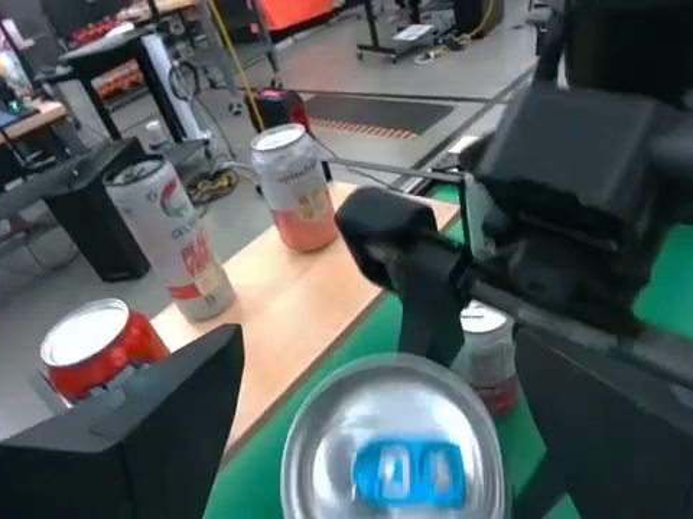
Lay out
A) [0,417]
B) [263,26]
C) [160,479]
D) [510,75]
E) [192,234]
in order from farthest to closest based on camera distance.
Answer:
1. [263,26]
2. [510,75]
3. [0,417]
4. [192,234]
5. [160,479]

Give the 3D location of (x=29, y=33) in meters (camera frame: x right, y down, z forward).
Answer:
(-2.414, -1.721, 3.494)

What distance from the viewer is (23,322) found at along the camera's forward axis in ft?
7.672

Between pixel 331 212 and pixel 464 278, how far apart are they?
318mm

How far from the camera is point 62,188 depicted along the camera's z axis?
219.2 centimetres

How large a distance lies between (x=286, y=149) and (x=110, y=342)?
0.796 ft

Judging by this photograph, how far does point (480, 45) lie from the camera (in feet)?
12.944

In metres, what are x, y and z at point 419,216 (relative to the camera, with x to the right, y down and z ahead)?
(0.031, -0.018, 0.199)

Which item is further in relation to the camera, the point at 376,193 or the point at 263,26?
the point at 263,26

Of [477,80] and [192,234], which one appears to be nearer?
[192,234]

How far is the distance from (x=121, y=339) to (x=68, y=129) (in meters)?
2.908

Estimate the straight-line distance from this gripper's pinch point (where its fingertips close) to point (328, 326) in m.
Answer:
0.304

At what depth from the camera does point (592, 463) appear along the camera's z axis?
0.080 m

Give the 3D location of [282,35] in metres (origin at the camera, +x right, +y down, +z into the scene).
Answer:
(-0.682, -2.375, 4.938)

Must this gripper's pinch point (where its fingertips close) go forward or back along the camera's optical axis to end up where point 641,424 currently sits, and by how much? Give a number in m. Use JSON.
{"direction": "back", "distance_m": 0.040}

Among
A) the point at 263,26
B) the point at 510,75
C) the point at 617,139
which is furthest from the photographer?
the point at 263,26

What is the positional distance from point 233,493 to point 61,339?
27.4 cm

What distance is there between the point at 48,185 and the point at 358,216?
2.576 metres

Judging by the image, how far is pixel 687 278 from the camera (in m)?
0.540

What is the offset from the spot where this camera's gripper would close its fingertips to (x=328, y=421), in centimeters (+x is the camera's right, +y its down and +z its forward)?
(-1.2, 2.0, 0.5)

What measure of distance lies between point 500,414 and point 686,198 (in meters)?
0.378

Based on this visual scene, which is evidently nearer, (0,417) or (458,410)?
(458,410)

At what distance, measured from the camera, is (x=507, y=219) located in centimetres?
17.4

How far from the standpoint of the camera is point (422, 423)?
11.0 centimetres

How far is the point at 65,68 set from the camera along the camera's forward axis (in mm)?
2845

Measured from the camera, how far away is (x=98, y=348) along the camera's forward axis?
0.864 feet

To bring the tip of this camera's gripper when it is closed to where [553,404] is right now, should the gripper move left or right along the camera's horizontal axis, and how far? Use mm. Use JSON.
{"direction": "right", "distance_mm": 32}
